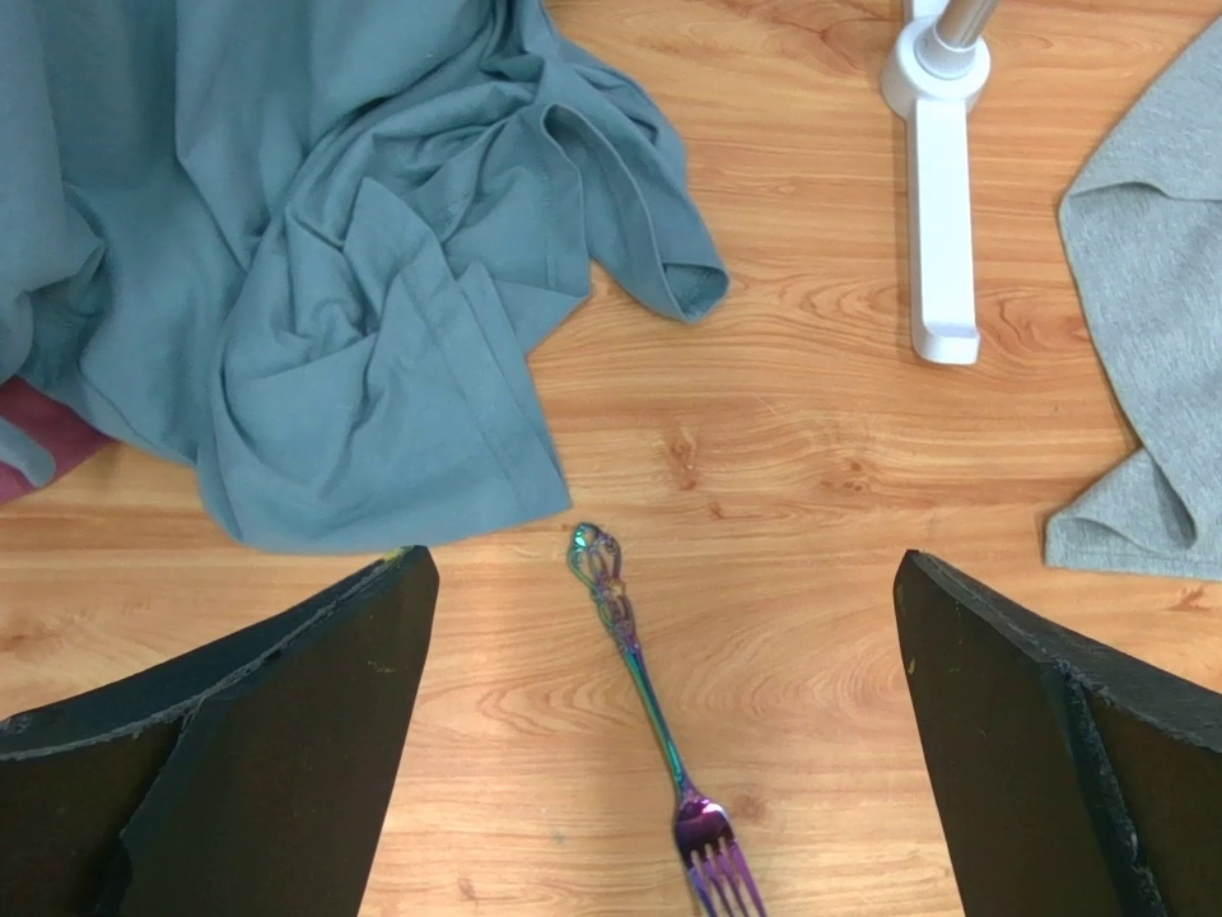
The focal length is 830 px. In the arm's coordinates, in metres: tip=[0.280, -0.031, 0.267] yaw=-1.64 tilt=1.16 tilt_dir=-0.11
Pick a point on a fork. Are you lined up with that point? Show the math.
Fork: at (704, 838)
Where the gripper would land if lowered vertically: (608, 657)
Offset right in the image ≈ 0.048 m
Offset up in the image ≈ -0.081 m
Image right, in the arm's axes = (cos(yaw), sin(yaw)) = (cos(-1.64), sin(-1.64)) = (-0.069, -0.998)
Image up, in the arm's axes = (-sin(yaw), cos(yaw)) = (0.998, -0.069)
Move = offset right × image right + offset up × image up = 0.048 × (-0.069, -0.998) + (-0.081) × (0.998, -0.069) = (-0.084, -0.042) m
New position = tip + move = (0.280, -0.031) + (-0.084, -0.042) = (0.196, -0.073) m
Distance to move = √((-0.084)² + (-0.042)²) = 0.094 m
Lined up (within 0.02 m)? 0.094 ≥ 0.02, so no
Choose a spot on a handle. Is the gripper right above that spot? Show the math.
Handle: at (597, 552)
Where the gripper would land if lowered vertically: (608, 657)
Offset right in the image ≈ -0.007 m
Offset up in the image ≈ 0.051 m
Image right, in the arm's axes = (cos(yaw), sin(yaw)) = (cos(-1.64), sin(-1.64)) = (-0.069, -0.998)
Image up, in the arm's axes = (-sin(yaw), cos(yaw)) = (0.998, -0.069)
Move = offset right × image right + offset up × image up = -0.007 × (-0.069, -0.998) + 0.051 × (0.998, -0.069) = (0.051, 0.003) m
New position = tip + move = (0.280, -0.031) + (0.051, 0.003) = (0.331, -0.028) m
Distance to move = √(0.051² + 0.003²) = 0.051 m
Lined up (within 0.02 m)? 0.051 ≥ 0.02, so no
